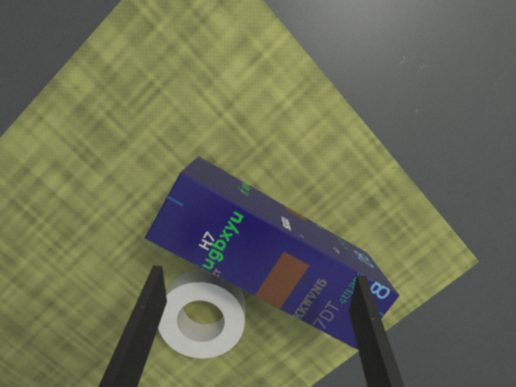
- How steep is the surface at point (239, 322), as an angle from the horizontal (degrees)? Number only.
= 0
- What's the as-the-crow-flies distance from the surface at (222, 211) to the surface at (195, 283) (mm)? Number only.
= 74
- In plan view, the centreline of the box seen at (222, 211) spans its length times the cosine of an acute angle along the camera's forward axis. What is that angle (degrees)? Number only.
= 58
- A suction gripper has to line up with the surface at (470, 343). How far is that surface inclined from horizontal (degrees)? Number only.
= 0
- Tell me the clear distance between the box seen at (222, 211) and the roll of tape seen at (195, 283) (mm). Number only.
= 24
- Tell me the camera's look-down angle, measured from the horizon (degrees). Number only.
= 75
